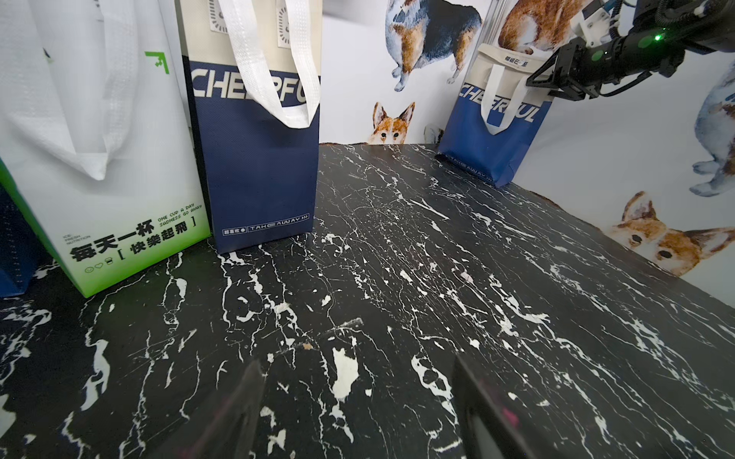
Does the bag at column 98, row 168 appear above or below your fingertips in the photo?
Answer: Above.
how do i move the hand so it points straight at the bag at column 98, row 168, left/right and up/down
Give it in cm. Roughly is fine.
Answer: Left by 19 cm and up by 4 cm.
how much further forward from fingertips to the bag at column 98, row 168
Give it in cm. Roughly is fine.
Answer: Approx. 12 cm.
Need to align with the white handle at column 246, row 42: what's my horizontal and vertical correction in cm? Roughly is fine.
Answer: Left by 9 cm and up by 12 cm.
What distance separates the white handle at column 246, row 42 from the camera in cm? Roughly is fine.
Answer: Approx. 20 cm.
